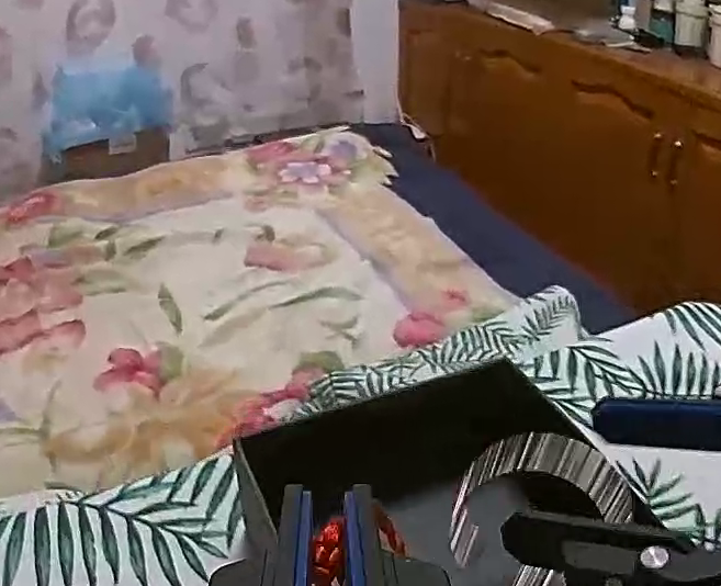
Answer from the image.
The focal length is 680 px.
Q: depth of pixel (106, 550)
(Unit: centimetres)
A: About 26.6cm
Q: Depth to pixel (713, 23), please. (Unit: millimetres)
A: About 1401mm
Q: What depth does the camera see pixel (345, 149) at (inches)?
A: About 55.3in
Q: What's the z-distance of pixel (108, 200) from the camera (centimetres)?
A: About 121.6cm
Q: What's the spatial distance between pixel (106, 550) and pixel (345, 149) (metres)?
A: About 1.215m
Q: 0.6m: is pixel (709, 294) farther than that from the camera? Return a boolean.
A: True
